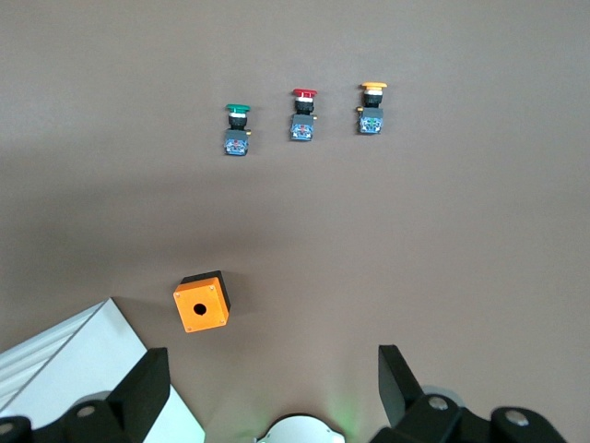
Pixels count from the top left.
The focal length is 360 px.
Question: Is the spot at pixel <418, 289> located more distant from the camera compared to the spot at pixel <97, 331>? (Y/N)
Answer: Y

Question: Calculate the distance from the spot at pixel <97, 331> to the spot at pixel <327, 105>.
Answer: 52.3 cm

Question: In this picture, how far from the camera is the spot at pixel <489, 17>?
Answer: 55.1 cm

Question: I want to know how far the spot at pixel <327, 105> is from the camera.
Answer: 57.9 cm

Question: Give me the depth of the spot at pixel <317, 15>.
Answer: 54.2 cm

Question: Please determine how far apart the spot at pixel <317, 15> and the spot at pixel <418, 289> are.
Answer: 50.4 cm

Question: Distance of the spot at pixel <66, 184> from the lens?
Answer: 59.6 cm

Question: How far back from the lens is the spot at pixel <389, 365>?
Answer: 13.1 cm

